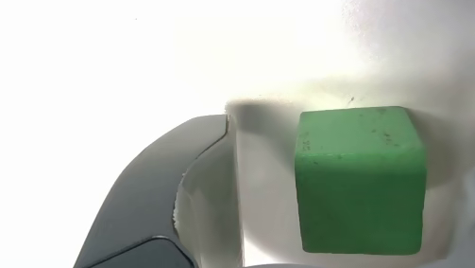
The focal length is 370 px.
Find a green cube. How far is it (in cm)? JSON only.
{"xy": [360, 163], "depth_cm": 10.9}
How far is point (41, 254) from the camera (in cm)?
23.3
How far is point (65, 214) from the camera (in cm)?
21.2
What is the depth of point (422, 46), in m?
0.130
